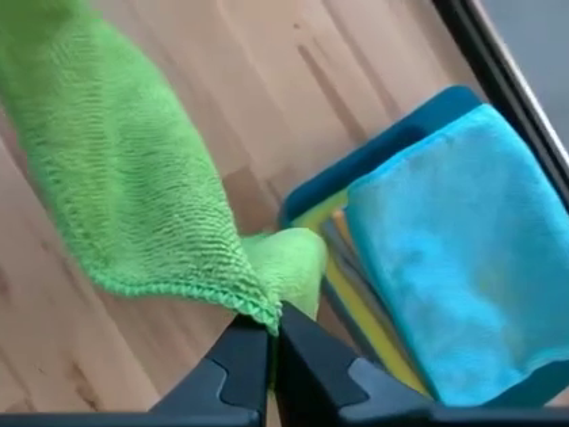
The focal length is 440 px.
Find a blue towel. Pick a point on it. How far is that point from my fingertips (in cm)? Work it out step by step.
Where the fingertips would meet: pixel (267, 320), depth ≈ 10.9 cm
Blue towel: pixel (473, 251), depth ≈ 32.4 cm
Forward = object depth - fingertip depth = 32.4 - 10.9 = 21.5 cm
Right of the fingertips ≈ 17.4 cm
Down from the fingertips ≈ -1.4 cm
Distance = √(forward² + right² + down²) = √(21.5² + 17.4² + (-1.4)²) = 27.7 cm
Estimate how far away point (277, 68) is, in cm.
40.5
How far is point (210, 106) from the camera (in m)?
0.397
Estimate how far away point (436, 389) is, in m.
0.326
